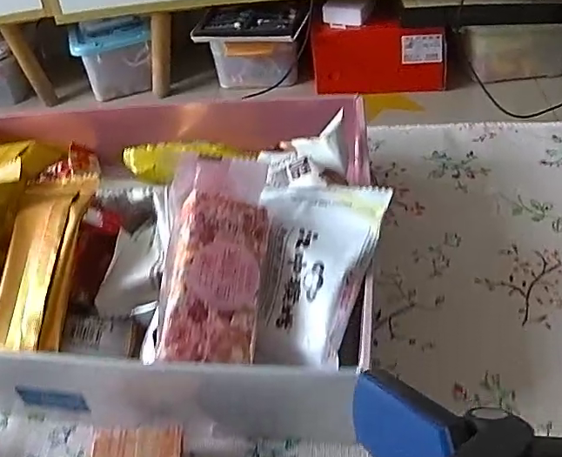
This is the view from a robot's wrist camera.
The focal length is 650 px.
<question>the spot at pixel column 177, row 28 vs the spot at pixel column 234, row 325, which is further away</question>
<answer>the spot at pixel column 177, row 28</answer>
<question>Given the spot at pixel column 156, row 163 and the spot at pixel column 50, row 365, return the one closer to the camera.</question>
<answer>the spot at pixel column 50, row 365</answer>
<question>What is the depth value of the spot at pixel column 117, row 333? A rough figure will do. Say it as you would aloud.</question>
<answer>twenty-eight centimetres</answer>
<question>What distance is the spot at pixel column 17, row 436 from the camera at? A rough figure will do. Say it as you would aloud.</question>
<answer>twenty-five centimetres</answer>
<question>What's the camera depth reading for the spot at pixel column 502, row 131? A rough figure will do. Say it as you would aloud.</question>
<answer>forty-one centimetres</answer>
